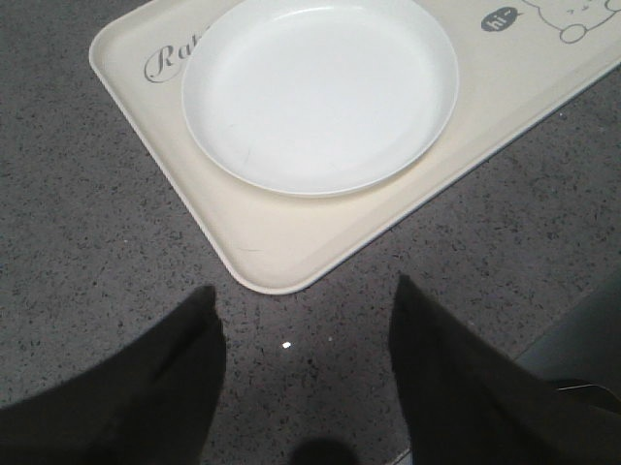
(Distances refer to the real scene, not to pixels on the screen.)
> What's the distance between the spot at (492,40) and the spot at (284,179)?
~181 mm
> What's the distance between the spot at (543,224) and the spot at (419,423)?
~208 mm
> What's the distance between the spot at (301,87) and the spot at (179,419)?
~278 mm
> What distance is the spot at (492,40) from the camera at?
~340 mm
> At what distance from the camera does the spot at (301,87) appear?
~336 mm
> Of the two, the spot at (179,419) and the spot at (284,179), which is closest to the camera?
The spot at (179,419)
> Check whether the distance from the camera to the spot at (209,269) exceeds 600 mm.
No
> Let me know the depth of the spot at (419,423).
~102 mm
